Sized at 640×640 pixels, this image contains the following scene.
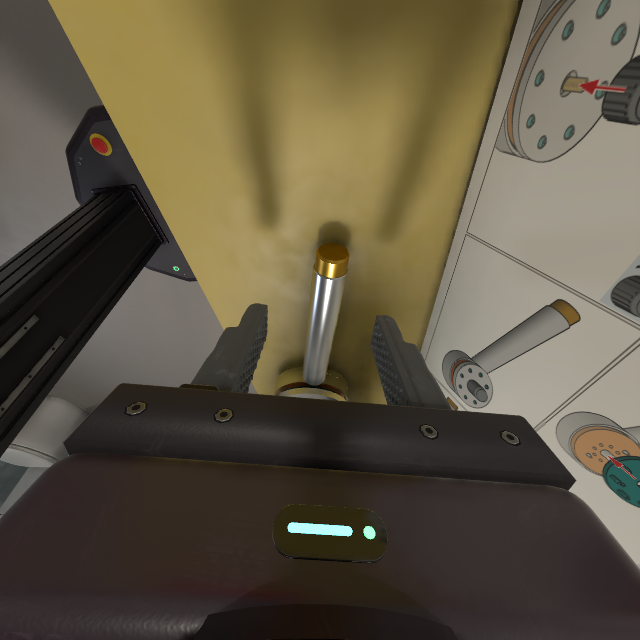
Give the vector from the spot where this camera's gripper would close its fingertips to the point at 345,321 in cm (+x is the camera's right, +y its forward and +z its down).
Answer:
(2.1, 7.3, -0.2)

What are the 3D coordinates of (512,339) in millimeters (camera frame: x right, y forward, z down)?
(110, 162, 11)

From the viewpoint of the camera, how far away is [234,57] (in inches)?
4.69

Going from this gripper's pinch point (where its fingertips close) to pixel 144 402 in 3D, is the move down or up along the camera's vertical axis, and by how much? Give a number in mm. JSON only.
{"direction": "down", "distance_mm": 17}

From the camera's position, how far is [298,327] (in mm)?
245

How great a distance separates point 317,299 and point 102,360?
225.5cm

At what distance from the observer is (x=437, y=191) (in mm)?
156

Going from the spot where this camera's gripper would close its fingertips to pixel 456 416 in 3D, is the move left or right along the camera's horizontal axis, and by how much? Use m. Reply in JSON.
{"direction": "right", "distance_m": 0.036}

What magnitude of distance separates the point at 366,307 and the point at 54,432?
304.4 centimetres

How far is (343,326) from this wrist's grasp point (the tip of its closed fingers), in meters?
0.080

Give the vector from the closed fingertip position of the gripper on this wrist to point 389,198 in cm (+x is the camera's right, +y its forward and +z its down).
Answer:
(3.9, -0.4, -7.1)

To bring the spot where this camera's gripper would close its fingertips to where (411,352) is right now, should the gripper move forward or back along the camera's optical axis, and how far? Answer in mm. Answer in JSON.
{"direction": "back", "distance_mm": 38}

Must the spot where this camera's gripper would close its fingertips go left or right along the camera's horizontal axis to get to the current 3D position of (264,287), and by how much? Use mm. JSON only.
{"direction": "left", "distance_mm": 42}

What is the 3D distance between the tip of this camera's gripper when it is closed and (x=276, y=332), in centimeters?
9.6

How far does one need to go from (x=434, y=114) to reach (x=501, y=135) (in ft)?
0.101

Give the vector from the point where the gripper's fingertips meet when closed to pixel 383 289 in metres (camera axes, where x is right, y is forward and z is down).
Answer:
(0.047, 0.046, -0.025)

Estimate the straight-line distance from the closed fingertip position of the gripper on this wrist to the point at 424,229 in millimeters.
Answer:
86

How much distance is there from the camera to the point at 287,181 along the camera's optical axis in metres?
0.155

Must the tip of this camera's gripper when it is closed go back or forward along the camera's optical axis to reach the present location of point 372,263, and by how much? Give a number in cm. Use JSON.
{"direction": "forward", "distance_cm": 2.9}

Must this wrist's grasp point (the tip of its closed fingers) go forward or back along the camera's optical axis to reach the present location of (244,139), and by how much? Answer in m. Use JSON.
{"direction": "back", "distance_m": 0.023}
